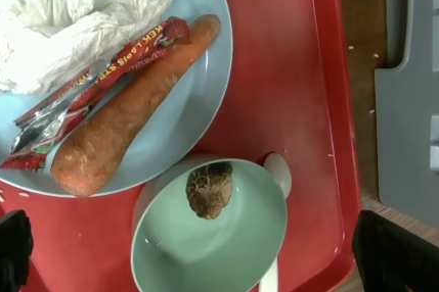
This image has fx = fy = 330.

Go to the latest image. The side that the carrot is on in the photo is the left.
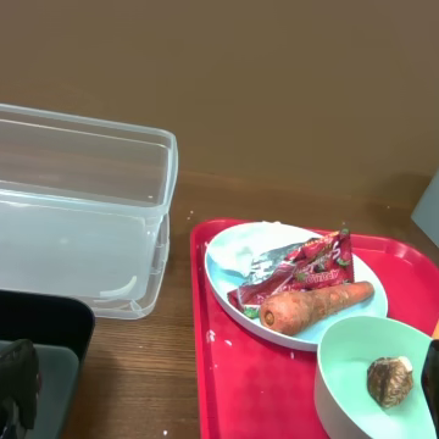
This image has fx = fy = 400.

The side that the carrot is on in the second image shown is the right.
